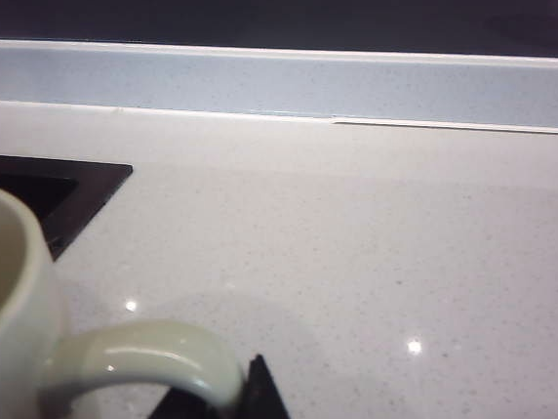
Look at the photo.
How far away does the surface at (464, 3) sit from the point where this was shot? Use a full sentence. Seen from the camera, the surface at (464, 3) lies at a depth of 33.7 cm.
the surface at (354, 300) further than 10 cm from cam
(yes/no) yes
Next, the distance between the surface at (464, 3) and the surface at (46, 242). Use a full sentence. The distance of the surface at (464, 3) from the surface at (46, 242) is about 33.2 cm.
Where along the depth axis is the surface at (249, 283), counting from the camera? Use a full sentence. Relative to the camera, the surface at (249, 283) sits at a depth of 21.1 cm.
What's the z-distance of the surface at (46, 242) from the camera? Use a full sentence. Measured from the camera, the surface at (46, 242) is 23.1 cm away.
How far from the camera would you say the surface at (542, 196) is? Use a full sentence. Measured from the camera, the surface at (542, 196) is 28.2 cm away.
